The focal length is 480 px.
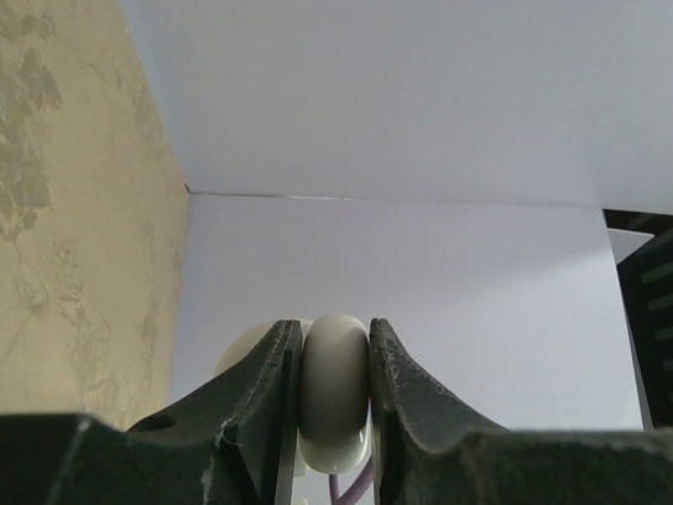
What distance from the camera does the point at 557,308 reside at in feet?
3.247

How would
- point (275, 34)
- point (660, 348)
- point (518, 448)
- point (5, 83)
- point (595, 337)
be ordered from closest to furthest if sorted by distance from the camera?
1. point (518, 448)
2. point (5, 83)
3. point (275, 34)
4. point (595, 337)
5. point (660, 348)

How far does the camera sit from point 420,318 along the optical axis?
944mm

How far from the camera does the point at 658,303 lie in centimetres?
230.6

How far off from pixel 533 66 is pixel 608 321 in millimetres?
601

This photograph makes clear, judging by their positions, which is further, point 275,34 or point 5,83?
point 275,34

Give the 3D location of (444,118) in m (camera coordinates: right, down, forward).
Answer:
(0.177, -0.220, 0.777)

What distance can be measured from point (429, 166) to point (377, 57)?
301 millimetres

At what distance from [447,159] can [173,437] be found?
0.877 m

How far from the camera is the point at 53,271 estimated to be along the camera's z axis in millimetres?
409

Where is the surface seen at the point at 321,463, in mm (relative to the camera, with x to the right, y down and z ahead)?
(-4, 55, 127)

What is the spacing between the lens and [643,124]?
796 mm

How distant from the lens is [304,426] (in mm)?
126

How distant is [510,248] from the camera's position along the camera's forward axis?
3.372 feet

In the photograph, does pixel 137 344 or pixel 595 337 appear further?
pixel 595 337

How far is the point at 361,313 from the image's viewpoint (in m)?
0.931

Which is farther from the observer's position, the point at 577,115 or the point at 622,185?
the point at 622,185

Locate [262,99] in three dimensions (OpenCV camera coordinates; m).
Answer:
(-0.111, -0.231, 0.731)

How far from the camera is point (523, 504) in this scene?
0.030m

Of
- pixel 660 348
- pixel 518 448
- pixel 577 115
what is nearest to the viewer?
pixel 518 448

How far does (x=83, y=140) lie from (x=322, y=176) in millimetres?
525

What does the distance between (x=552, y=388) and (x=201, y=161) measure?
0.800 m

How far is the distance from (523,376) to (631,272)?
1969mm
